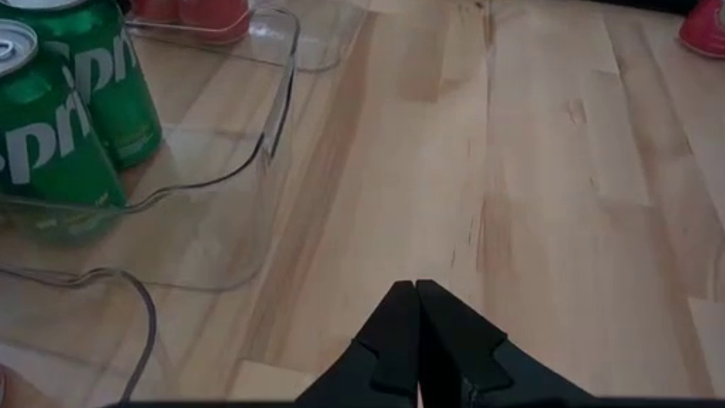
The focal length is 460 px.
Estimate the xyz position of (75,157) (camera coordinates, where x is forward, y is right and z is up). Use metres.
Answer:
(0.268, -0.167, 0.027)

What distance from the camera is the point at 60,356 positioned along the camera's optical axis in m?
0.253

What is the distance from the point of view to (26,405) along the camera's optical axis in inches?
9.27

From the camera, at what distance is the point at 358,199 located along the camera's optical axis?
0.346 metres

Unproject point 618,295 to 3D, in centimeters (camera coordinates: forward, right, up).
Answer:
(30.3, 17.2, -6.2)

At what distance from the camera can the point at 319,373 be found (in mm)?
257

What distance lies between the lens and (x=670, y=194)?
369mm

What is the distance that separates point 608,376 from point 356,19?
0.427 metres

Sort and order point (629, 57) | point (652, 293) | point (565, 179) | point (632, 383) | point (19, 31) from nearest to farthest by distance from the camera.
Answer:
1. point (19, 31)
2. point (632, 383)
3. point (652, 293)
4. point (565, 179)
5. point (629, 57)

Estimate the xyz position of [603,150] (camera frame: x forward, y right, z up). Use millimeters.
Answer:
(400, 211, 46)

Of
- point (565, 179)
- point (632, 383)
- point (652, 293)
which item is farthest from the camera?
point (565, 179)

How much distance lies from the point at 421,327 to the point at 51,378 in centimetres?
25.5

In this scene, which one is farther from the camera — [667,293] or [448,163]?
[448,163]

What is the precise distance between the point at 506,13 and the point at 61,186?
0.499 meters

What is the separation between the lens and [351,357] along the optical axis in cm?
6.7

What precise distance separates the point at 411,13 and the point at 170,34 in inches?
10.38

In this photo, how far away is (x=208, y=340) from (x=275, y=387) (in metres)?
0.050

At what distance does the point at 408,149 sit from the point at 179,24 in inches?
10.48

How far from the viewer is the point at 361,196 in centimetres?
34.7

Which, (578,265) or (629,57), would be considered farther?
(629,57)

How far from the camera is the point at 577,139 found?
0.408m

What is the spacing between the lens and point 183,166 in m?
0.356
